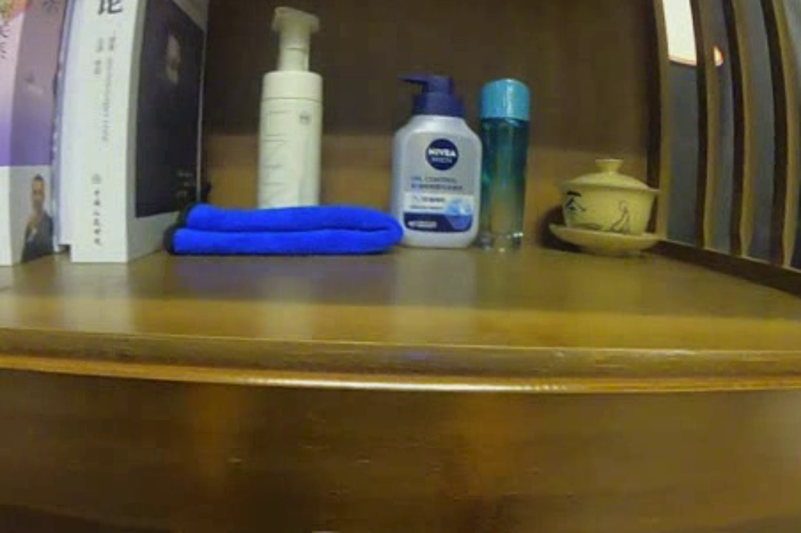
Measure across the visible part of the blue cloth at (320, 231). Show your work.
Real size: about 13.3 cm
Edge pixels: (174, 231), (401, 231)
Size in the image = 401 - 174 = 227 px
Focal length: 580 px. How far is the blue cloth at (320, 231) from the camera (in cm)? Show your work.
Depth = focal length * real size / size in the image = 580 * 13.3 / 227 = 34.0 cm
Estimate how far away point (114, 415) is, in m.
0.147
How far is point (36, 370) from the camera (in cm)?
14.4
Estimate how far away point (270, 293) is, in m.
0.214
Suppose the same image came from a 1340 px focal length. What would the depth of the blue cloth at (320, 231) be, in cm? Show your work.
Depth = focal length * real size / size in the image = 1340 * 13.3 / 227 = 78.5 cm
